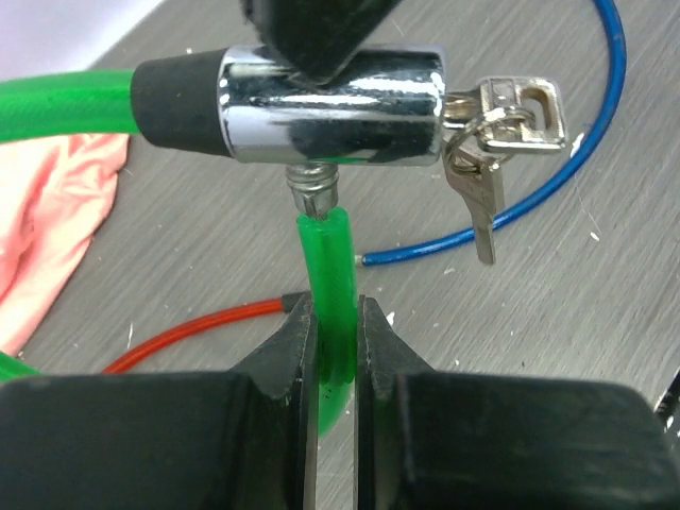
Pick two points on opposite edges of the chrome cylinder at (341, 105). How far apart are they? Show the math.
True size ≈ 3.9 cm
Edge pixels: (219, 105), (443, 105)
Size in the image = 443 - 219 = 224 px
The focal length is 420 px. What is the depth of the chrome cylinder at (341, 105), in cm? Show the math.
Depth = focal length · true size / size in the image = 420 · 3.9 / 224 = 7.3 cm
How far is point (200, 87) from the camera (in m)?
0.074
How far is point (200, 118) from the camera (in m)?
0.075
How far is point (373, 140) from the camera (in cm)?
7.4
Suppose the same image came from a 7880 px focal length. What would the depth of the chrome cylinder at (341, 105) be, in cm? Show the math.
Depth = focal length · true size / size in the image = 7880 · 3.9 / 224 = 137.2 cm
